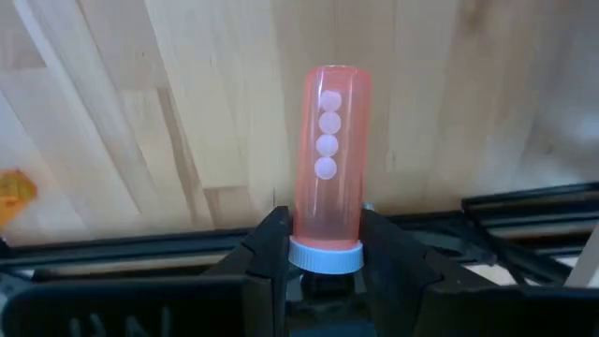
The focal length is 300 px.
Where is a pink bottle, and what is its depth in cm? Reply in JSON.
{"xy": [325, 249], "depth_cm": 9.2}
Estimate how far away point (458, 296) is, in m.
0.054
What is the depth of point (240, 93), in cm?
25.8
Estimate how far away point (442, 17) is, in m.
0.229
